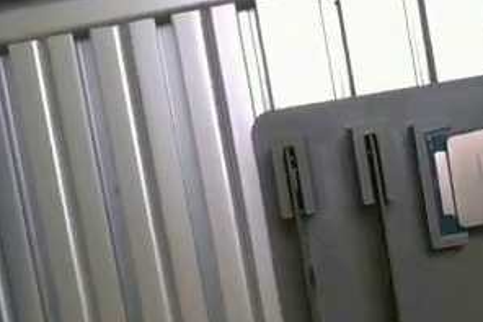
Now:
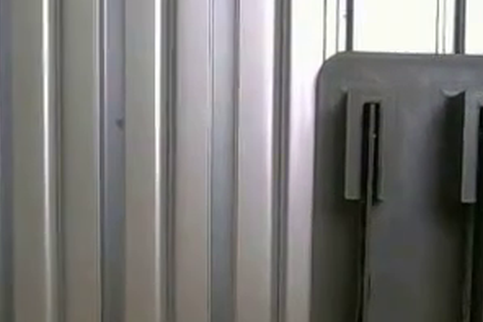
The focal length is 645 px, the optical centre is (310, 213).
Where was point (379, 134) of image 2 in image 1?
[297, 168]
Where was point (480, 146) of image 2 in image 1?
[371, 162]
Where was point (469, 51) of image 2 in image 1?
[357, 92]
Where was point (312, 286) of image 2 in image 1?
[277, 284]
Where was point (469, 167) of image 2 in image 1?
[364, 179]
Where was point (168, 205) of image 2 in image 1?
[162, 244]
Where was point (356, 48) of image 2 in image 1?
[276, 106]
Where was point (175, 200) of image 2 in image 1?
[166, 240]
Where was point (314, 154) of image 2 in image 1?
[260, 188]
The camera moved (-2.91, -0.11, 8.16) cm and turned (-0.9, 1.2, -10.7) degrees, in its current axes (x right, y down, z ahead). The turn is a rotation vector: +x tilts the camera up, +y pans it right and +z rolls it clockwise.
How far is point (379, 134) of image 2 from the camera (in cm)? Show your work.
Same point in image 1: (297, 168)
Lens distortion: small
Without the rotation = (297, 168) rotated by (0.9, -1.2, 10.7) degrees = (293, 155)
Shift in x = 293 - 379 = -86 px
Pixels from centre = 293 - 310 = -17 px
Depth = (focal length · move right - pixels from centre · move ahead) / shift = (645 · (-2.91) - (-17) · 8.16) / (-86) = (-1876.95 - (-138.72)) / (-86) = -1738.23 / (-86) = 20.2 cm
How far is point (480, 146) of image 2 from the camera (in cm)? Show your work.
Same point in image 1: (371, 162)
Lens distortion: small
Without the rotation = (371, 162) rotated by (0.9, -1.2, 10.7) degrees = (367, 163)
Shift in x = 367 - 480 = -113 px
Pixels from centre = 367 - 310 = 57 px
Depth = (focal length · move right - pixels from centre · move ahead) / shift = (645 · (-2.91) - 57 · 8.16) / (-113) = (-1876.95 - 465.12) / (-113) = -2342.07 / (-113) = 20.7 cm
